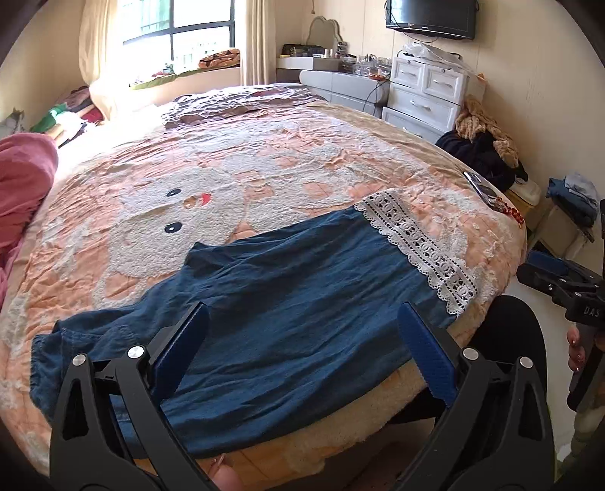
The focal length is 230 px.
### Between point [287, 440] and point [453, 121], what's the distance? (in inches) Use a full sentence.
The distance from point [287, 440] to point [453, 121] is 57.7 in.

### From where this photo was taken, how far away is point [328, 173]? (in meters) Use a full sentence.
Point [328, 173] has a depth from the camera of 0.427 m.

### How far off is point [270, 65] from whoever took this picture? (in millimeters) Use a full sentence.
Point [270, 65] lies at roughly 2213 mm from the camera.

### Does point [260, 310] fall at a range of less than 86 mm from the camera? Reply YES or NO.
NO

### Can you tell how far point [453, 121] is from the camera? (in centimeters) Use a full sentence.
Point [453, 121] appears at a camera distance of 97.8 cm.

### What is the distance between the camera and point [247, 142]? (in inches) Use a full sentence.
The camera is separated from point [247, 142] by 21.6 in.

